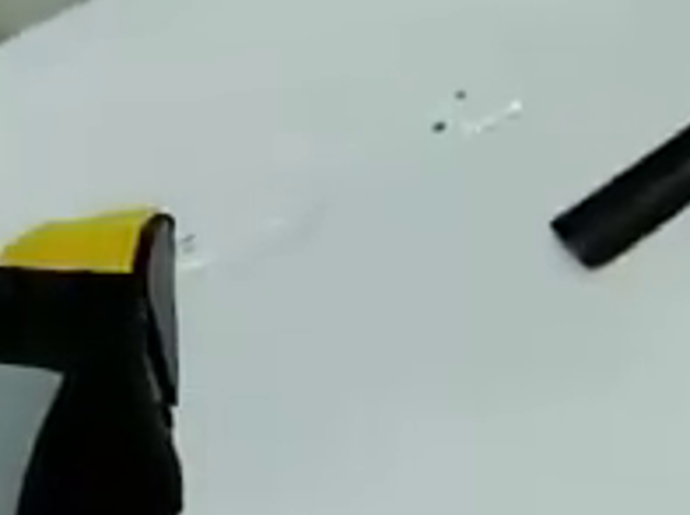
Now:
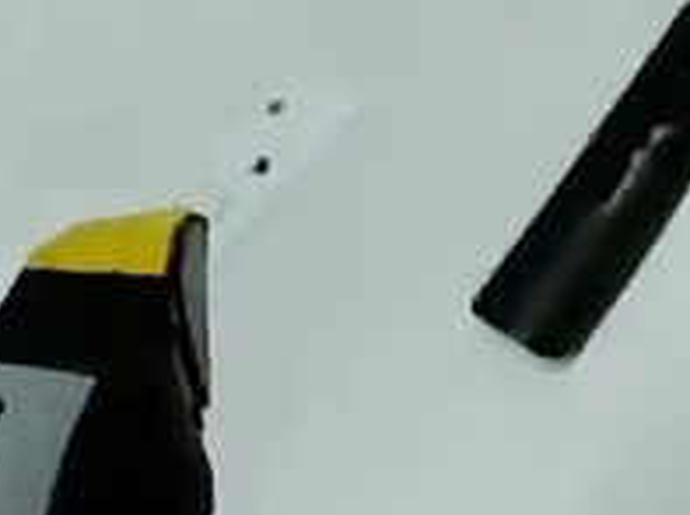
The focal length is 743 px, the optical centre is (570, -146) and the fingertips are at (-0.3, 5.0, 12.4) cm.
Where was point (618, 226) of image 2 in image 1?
[666, 196]
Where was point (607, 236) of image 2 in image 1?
[658, 200]
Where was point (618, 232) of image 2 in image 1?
[664, 200]
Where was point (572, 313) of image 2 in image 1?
[620, 239]
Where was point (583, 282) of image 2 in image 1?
[636, 222]
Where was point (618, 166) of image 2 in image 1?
[676, 163]
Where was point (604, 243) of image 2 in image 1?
[655, 204]
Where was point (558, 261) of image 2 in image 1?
[625, 207]
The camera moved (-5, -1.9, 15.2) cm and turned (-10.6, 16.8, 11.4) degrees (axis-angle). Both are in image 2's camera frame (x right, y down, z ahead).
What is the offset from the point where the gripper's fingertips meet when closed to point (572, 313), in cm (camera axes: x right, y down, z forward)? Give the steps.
Same point in image 1: (620, 239)
Lens distortion: large, but it has little effect on this depth
Without the rotation = (620, 239) rotated by (10.6, -16.8, -11.4) degrees = (463, 86)
Parallax in y = 86 - 313 = -227 px
Pixels from centre = 86 - (-146) = 232 px
Depth = (focal length × move down - pixels from centre × move ahead) / parallax = (743 × (-1.9) - 232 × 15.2) / (-227) = (-1411.7 - 3526.4) / (-227) = -4938.1 / (-227) = 21.8 cm
Right of the camera ≈ 0.1 cm
Down from the camera ≈ 15.6 cm
Offset = (right, down, depth) - fingertips = (0.1, 15.6, 21.8) - (-0.3, 5.0, 12.4) = (0.4, 10.6, 9.4) cm
If I closed now, would that point be between the fingertips? no
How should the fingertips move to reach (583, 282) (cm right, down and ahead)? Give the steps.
Same point in image 1: (636, 222)
Lens distortion: large, but it has little effect on this depth
Without the rotation = (636, 222) rotated by (10.6, -16.8, -11.4) degrees = (474, 67)
Parallax in y = 67 - 282 = -215 px
Pixels from centre = 67 - (-146) = 213 px
Depth = (focal length × move down - pixels from centre × move ahead) / parallax = (743 × (-1.9) - 213 × 15.2) / (-215) = (-1411.7 - 3237.6) / (-215) = -4649.3 / (-215) = 21.6 cm
Right of the camera ≈ 0.4 cm
Down from the camera ≈ 14.1 cm
Offset = (right, down, depth) - fingertips = (0.4, 14.1, 21.6) - (-0.3, 5.0, 12.4) = (0.7, 9.1, 9.2) cm
If I closed now, would that point be between the fingertips? no
